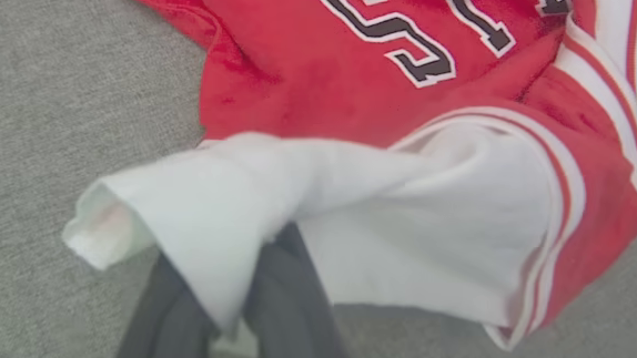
Question: The spot at (49, 134) or the spot at (473, 263): which one is farther away from the camera?
[A] the spot at (473, 263) [B] the spot at (49, 134)
Answer: B

Question: For this image, determine the depth of the spot at (404, 51).
[A] 0.48 metres [B] 0.22 metres
Answer: B

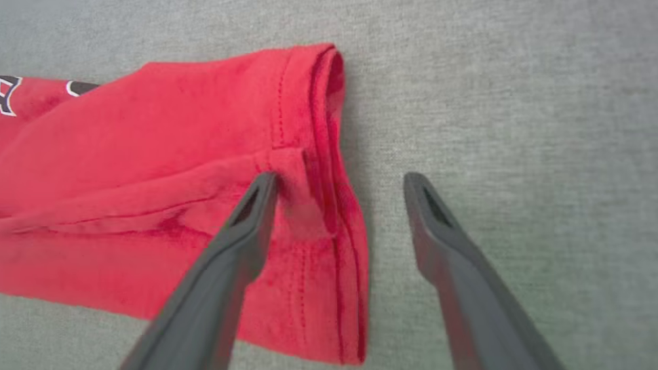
Question: The spot at (179, 59) or the spot at (382, 55): which one is farther away from the camera?
[A] the spot at (382, 55) [B] the spot at (179, 59)
Answer: B

Question: For this image, determine the depth of the spot at (123, 78).
[A] 0.09 metres [B] 0.17 metres [C] 0.34 metres [D] 0.04 metres
Answer: B

